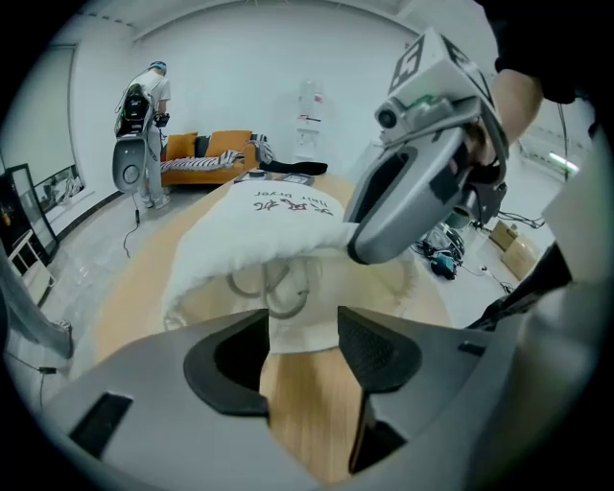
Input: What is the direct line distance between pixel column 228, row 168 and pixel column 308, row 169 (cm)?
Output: Close to 90.4 centimeters.
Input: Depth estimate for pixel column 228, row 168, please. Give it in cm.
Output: The camera is 113.4 centimeters from pixel column 228, row 168.
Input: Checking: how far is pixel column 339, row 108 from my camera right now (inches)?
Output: Looks like 50.7 inches.
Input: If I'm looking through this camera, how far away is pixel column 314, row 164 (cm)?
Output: The camera is 68.2 centimeters from pixel column 314, row 164.
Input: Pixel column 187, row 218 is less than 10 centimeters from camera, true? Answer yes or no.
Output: no
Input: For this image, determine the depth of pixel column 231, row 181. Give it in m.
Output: I'd say 0.419 meters.
